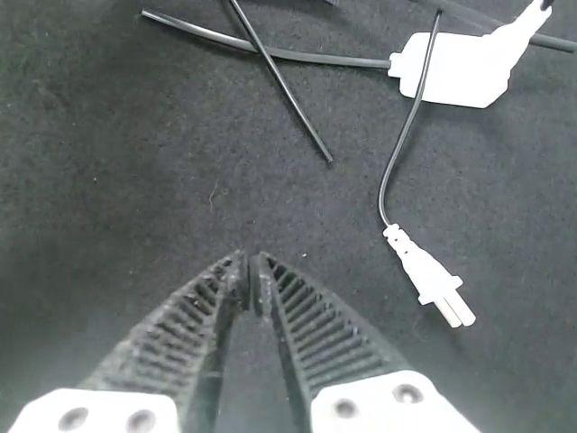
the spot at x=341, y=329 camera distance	10.0 cm
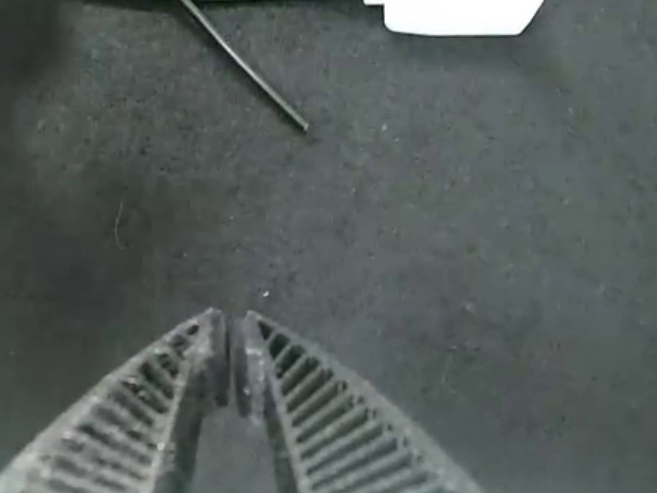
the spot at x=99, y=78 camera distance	21.4 cm
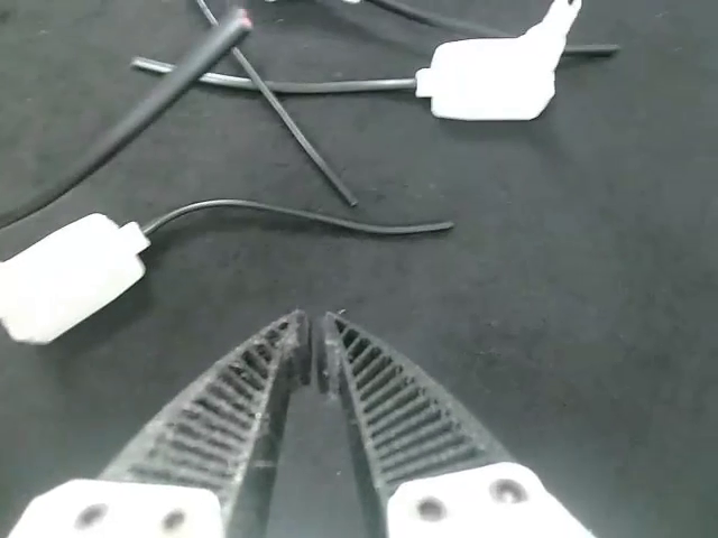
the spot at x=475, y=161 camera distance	22.9 cm
